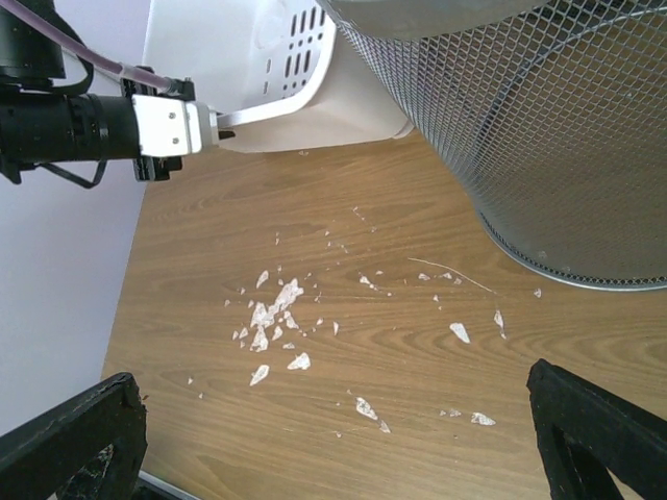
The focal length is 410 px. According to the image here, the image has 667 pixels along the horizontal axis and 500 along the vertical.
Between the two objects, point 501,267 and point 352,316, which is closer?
point 501,267

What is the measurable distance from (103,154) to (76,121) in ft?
0.103

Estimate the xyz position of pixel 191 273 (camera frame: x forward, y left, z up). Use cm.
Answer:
(64.0, 22.6, -3.4)

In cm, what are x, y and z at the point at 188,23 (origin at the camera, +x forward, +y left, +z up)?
(54.3, 19.8, 30.7)

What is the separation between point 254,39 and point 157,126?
13.67 inches

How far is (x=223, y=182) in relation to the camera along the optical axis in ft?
2.147

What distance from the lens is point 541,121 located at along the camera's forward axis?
145 mm

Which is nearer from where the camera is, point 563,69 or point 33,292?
point 563,69

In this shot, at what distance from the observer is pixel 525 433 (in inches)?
11.59

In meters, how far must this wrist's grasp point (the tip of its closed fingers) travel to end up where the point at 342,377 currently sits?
0.326

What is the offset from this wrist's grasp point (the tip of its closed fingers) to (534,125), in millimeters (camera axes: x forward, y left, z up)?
(52, -72, 79)

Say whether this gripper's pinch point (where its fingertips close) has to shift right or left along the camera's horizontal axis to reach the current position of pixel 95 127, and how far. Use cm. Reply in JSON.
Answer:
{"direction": "left", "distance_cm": 19.6}

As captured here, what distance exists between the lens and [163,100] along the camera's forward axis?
328mm

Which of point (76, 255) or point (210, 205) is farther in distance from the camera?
point (76, 255)

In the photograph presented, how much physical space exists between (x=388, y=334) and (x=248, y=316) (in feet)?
0.690

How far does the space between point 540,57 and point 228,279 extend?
509 mm

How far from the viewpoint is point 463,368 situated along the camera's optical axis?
336 mm

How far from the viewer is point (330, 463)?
0.388 m

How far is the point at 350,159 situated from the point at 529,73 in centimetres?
36.9

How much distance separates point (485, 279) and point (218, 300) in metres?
0.374

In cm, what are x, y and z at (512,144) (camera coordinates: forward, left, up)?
(16.2, -7.1, 4.3)

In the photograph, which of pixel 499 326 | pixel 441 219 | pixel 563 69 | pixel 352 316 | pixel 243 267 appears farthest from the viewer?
pixel 243 267

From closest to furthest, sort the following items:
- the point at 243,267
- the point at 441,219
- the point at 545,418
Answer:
the point at 545,418
the point at 441,219
the point at 243,267

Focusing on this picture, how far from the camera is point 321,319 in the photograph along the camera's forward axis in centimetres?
44.7

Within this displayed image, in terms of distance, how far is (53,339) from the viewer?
724 millimetres

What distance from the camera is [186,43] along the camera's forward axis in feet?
1.777

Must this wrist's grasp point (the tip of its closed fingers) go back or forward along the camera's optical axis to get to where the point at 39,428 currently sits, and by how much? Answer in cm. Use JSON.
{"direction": "back", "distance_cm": 2.5}
